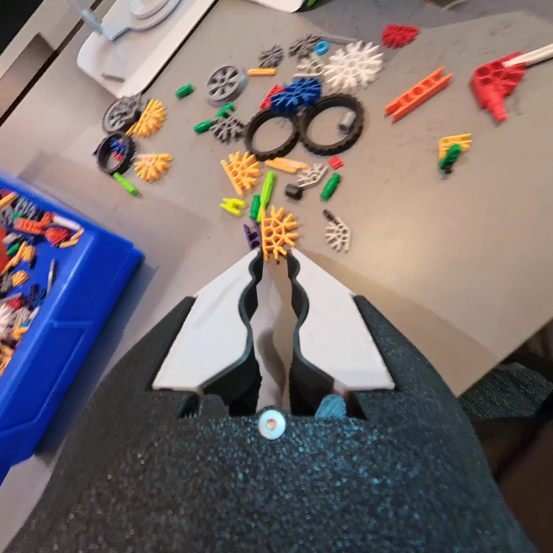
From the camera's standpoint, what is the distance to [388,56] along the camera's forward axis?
16.1cm

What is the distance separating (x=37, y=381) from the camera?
0.146 m

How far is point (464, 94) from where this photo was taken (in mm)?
139

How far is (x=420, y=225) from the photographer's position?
0.132m

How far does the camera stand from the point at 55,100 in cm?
30.1

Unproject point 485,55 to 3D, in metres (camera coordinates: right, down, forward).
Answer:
(0.126, -0.133, 0.140)

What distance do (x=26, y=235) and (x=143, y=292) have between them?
163 millimetres

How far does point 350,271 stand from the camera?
0.139 meters

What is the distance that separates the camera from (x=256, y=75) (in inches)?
7.75

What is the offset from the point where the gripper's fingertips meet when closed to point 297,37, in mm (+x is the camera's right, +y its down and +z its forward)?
(17, -179, 37)

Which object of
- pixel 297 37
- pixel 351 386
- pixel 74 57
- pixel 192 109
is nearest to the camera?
pixel 351 386

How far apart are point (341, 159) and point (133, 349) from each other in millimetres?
158

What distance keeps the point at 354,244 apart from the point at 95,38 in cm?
42.2

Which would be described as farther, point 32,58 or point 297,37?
point 32,58

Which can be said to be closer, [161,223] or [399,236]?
[399,236]

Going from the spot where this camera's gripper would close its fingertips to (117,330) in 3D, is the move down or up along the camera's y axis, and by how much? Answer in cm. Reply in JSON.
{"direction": "down", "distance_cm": 5.9}

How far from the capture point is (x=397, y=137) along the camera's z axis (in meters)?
0.147

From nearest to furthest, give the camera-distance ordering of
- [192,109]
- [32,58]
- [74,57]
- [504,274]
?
[504,274]
[192,109]
[74,57]
[32,58]

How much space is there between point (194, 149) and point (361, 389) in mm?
220

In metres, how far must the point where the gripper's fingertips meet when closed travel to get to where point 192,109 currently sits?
0.170

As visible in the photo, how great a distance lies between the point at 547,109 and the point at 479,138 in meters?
0.032

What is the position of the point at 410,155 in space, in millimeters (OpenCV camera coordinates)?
(82, -74, 142)

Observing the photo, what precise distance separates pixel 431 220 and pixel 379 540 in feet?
0.454

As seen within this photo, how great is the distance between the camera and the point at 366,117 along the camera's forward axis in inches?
6.15

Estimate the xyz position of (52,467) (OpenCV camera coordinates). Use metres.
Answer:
(-0.172, 0.146, 0.178)

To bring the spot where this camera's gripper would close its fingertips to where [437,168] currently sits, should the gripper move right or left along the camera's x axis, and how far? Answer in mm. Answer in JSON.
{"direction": "right", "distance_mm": 94}

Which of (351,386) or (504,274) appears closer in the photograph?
(351,386)
